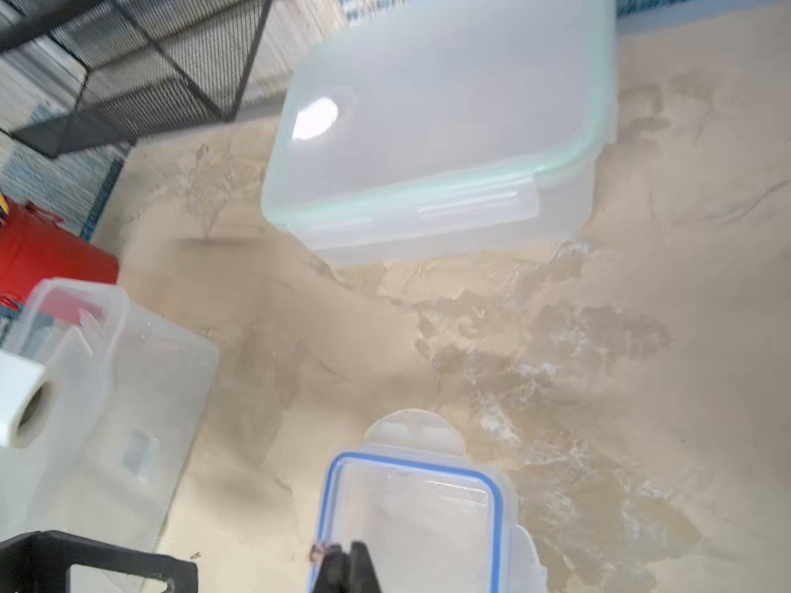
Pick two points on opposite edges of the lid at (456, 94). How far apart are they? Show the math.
True span ≈ 19.0 cm
Opposite edges: (278, 131), (613, 62)
Apparent span = sqrt((613 - 278)^2 + (131 - 62)^2) = 342 px
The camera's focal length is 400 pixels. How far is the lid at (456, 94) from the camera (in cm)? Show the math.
Distance from the camera = focal length * true span / apparent span = 400 * 19.0 / 342 = 22.2 cm
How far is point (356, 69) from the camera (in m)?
0.257
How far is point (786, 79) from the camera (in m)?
0.204
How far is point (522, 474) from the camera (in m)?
0.208
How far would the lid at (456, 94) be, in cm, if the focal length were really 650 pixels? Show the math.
Distance from the camera = focal length * true span / apparent span = 650 * 19.0 / 342 = 36.1 cm
